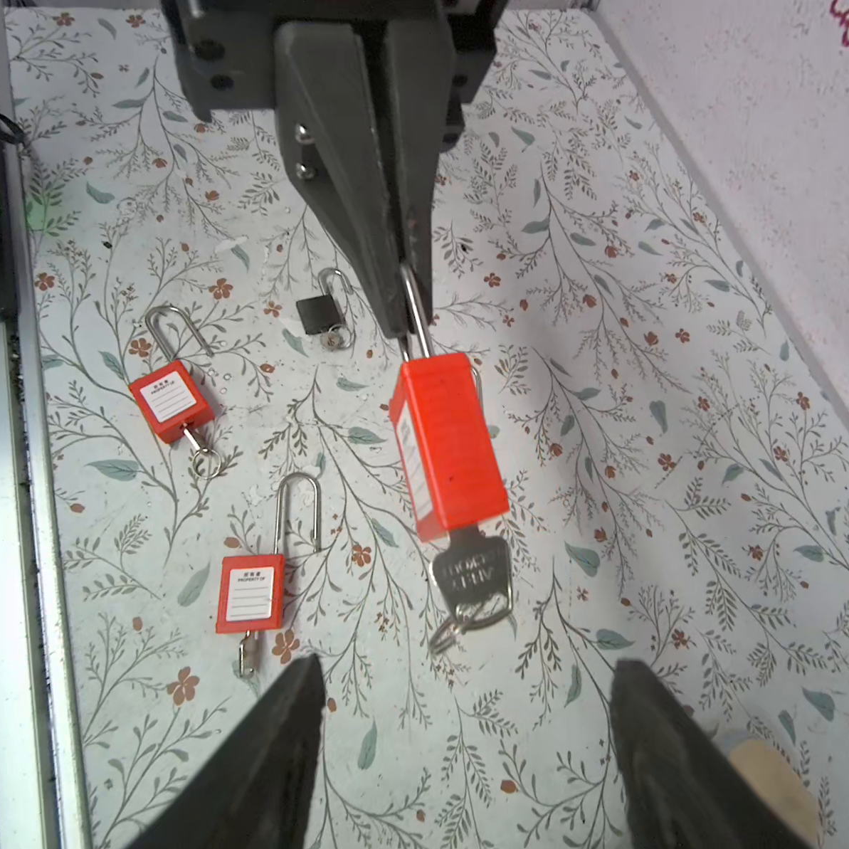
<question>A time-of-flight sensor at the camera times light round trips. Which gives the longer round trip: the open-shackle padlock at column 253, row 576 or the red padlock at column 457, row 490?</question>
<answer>the open-shackle padlock</answer>
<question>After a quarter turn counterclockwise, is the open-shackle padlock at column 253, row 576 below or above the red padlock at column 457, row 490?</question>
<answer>below</answer>
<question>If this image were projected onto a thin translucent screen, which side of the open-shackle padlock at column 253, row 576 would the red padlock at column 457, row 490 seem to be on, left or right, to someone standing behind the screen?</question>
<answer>left</answer>
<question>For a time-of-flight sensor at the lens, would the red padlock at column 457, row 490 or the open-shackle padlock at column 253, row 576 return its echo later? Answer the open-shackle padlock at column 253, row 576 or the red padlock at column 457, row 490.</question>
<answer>the open-shackle padlock</answer>
